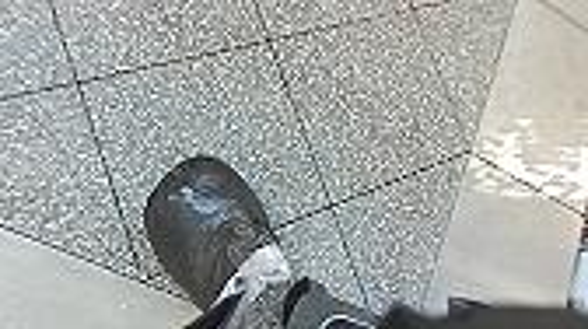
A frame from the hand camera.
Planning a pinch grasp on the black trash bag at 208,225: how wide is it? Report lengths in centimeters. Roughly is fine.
26 centimeters
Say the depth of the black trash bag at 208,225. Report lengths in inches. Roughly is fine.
28 inches
